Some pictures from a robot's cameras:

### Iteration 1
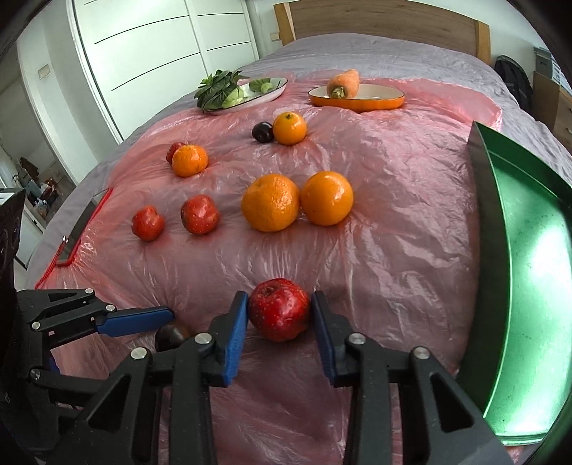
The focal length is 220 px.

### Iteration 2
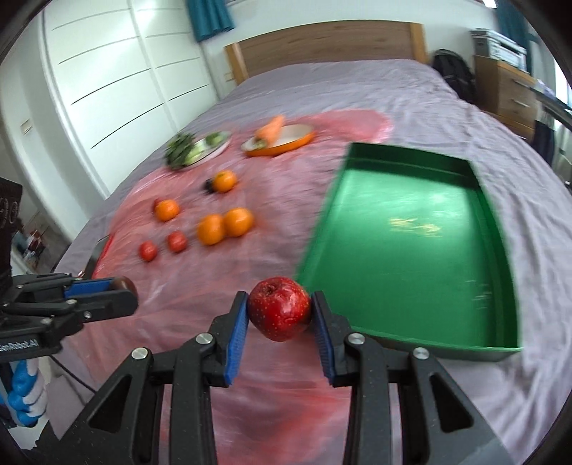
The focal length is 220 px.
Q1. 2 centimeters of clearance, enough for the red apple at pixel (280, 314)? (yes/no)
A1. No.

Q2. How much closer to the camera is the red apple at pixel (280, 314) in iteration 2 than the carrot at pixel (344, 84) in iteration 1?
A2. 17.0 centimeters.

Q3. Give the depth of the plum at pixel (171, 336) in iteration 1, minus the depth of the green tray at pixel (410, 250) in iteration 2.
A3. -9.3 centimeters.

